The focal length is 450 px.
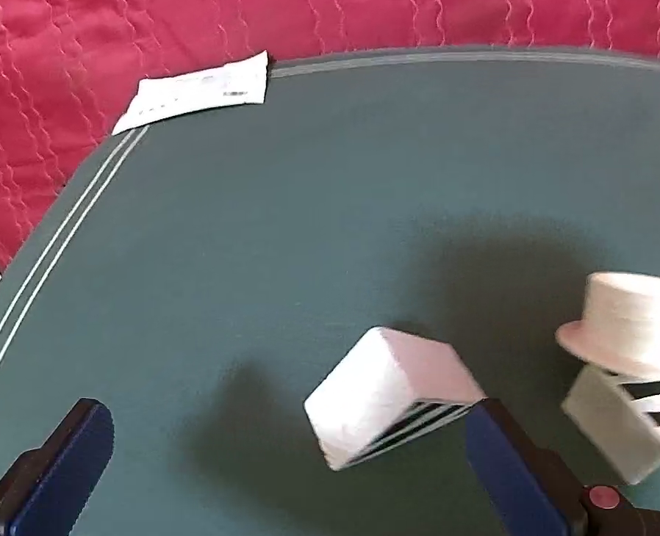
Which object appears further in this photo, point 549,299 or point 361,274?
point 361,274

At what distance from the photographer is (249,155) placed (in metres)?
0.302

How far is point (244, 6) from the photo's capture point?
406 millimetres

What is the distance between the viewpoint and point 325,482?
137mm

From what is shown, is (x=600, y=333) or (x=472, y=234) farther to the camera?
(x=472, y=234)

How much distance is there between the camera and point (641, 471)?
0.355 feet

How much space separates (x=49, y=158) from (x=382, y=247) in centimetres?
52.5

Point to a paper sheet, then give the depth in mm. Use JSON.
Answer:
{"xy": [201, 99], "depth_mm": 385}

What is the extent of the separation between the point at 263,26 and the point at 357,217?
11.89 inches

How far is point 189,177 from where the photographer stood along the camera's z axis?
0.294 metres

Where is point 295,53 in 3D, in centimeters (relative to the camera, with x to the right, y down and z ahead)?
(-3.3, -22.6, 43.8)

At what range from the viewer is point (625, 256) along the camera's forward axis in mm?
189

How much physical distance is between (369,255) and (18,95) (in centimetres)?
53.8

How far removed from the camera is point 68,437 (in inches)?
3.23

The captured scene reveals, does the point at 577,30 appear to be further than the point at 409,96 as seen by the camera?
Yes

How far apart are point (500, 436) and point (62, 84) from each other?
0.578 m

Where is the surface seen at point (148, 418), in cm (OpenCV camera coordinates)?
(-7.1, 6.0, 16.1)

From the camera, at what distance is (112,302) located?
21.3cm

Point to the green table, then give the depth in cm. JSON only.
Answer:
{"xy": [260, 227], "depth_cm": 24.0}
